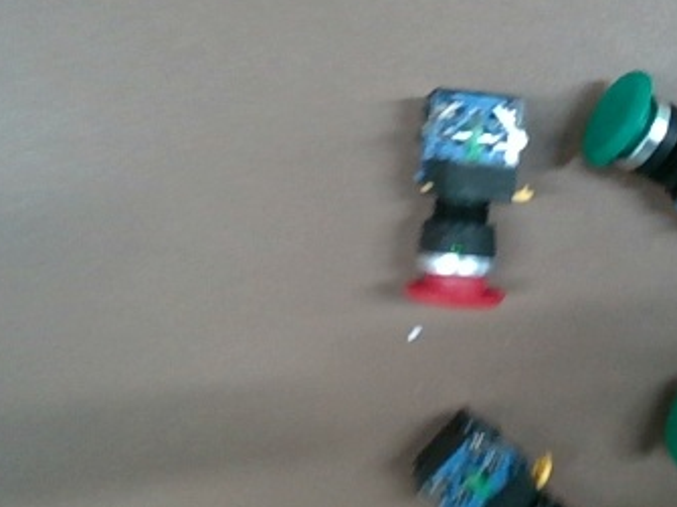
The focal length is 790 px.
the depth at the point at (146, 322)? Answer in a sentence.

Looking through the camera, the point at (146, 322) is about 315 mm away.

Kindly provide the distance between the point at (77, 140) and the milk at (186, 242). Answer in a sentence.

I can't spot any milk.

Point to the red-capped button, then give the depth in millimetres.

(512, 499), 295 mm

